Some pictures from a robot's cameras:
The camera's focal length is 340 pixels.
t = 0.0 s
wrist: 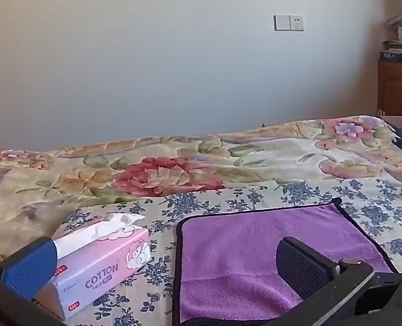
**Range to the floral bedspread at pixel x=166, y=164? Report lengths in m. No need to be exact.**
Estimated at 0.9m.

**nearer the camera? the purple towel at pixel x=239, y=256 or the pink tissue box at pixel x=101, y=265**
Closer: the pink tissue box

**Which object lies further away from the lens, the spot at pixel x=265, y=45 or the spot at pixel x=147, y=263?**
The spot at pixel x=265, y=45 is deeper.

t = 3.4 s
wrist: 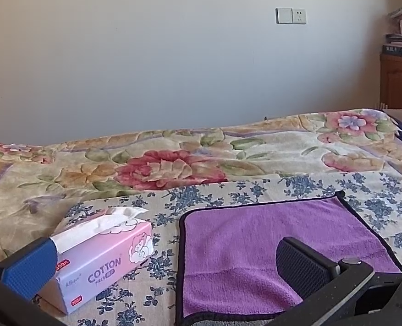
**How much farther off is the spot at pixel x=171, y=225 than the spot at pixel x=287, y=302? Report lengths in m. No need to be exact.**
That's about 0.2m.

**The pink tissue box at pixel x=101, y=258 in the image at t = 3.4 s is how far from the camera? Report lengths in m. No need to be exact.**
It's about 0.4m away.

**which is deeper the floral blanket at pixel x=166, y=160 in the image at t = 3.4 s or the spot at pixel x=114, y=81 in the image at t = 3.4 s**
The farther one is the spot at pixel x=114, y=81 in the image at t = 3.4 s.

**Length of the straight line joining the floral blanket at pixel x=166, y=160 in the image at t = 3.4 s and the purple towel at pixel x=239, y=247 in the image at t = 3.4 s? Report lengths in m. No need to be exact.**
The distance is about 0.5m.

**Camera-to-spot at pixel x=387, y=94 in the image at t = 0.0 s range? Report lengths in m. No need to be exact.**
1.8m.

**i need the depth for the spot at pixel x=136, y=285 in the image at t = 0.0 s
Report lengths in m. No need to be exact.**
0.4m.

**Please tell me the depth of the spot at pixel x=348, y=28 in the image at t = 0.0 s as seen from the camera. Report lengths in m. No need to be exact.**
It's roughly 1.8m from the lens.

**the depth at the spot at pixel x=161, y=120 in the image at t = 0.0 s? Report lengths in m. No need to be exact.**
Approximately 1.8m.

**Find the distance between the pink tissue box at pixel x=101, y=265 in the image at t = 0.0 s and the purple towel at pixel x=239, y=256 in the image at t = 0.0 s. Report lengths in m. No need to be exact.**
Close to 0.2m.

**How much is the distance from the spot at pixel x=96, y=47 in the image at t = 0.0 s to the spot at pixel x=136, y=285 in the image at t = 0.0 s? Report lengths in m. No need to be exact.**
Around 1.5m.

